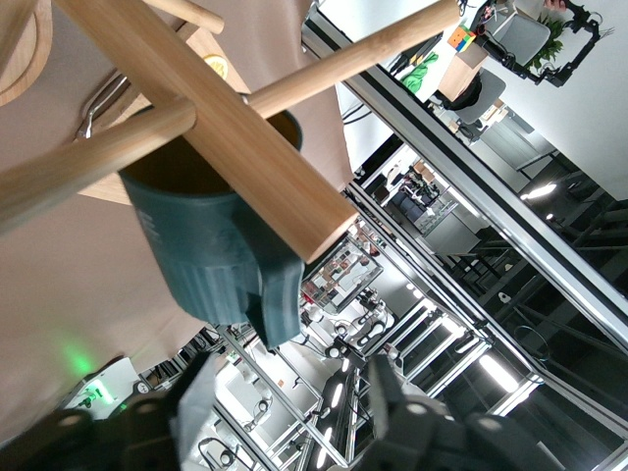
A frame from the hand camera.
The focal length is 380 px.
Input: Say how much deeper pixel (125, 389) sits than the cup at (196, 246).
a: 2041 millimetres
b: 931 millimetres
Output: b
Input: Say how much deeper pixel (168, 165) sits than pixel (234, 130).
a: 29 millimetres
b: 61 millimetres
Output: a
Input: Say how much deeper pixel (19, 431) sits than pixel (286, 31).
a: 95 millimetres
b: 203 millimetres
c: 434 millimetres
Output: c
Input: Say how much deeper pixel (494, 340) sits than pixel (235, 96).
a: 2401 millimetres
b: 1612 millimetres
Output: b
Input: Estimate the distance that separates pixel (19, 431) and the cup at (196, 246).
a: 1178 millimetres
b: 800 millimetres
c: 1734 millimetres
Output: a
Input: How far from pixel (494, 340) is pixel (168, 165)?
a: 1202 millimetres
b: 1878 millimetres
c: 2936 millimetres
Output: b
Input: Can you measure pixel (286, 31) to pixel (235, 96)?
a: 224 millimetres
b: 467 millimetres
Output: b
